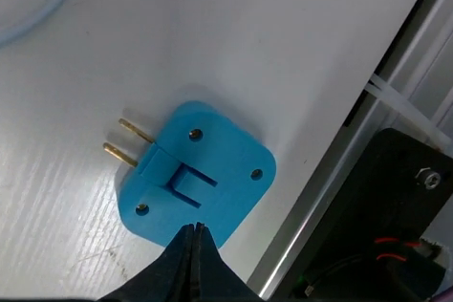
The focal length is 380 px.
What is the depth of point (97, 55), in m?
0.144
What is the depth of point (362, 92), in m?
0.193
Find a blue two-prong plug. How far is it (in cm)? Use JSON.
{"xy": [204, 172], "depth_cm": 16.2}
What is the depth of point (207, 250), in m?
0.117
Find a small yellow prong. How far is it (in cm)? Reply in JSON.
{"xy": [112, 149], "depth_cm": 16.2}
